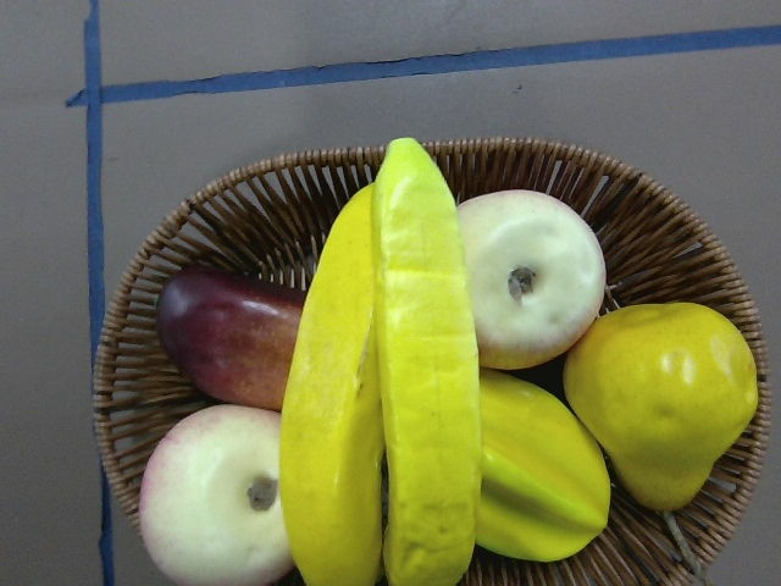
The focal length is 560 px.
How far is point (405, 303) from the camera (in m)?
0.195
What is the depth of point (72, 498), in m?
0.325
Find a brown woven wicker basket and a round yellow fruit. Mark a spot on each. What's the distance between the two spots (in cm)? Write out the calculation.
Brown woven wicker basket: at (259, 220), depth ~ 28.9 cm
Round yellow fruit: at (660, 377), depth ~ 21.1 cm
Offset across the image ~ 18.2 cm
Depth offset = 28.9 - 21.1 = 7.8 cm
Total distance = sqrt(offset across the image**2 + depth offset**2) = sqrt(18.2**2 + 7.8**2) = 19.8 cm
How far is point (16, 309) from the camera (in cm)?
33.1
